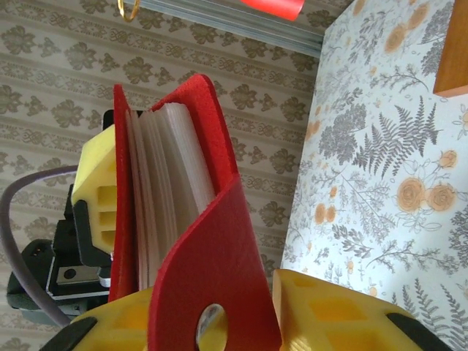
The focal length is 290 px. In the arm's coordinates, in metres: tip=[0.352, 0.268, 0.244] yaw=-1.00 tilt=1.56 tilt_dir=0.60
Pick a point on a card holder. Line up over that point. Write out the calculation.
Card holder: pixel (197, 273)
Spot straight below the gripper: right of the image
Gap right in the image ≈ 0.025 m, after correcting for the viewing angle (in raw pixels, the point is left of the landing spot)
Gap up in the image ≈ -0.023 m
Image right, in the arm's axes = (cos(yaw), sin(yaw)) = (cos(-1.00), sin(-1.00)) = (0.540, -0.841)
Image up, in the arm's axes = (-sin(yaw), cos(yaw)) = (0.841, 0.540)
Move = gap right × image right + gap up × image up = 0.025 × (0.540, -0.841) + (-0.023) × (0.841, 0.540) = (-0.006, -0.033) m
Target = tip + move = (0.352, 0.268) + (-0.006, -0.033) = (0.346, 0.235) m
Length of the move = √((-0.006)² + (-0.033)²) = 0.034 m
Lined up already (within 0.02 m)? 0.034 ≥ 0.02, so no
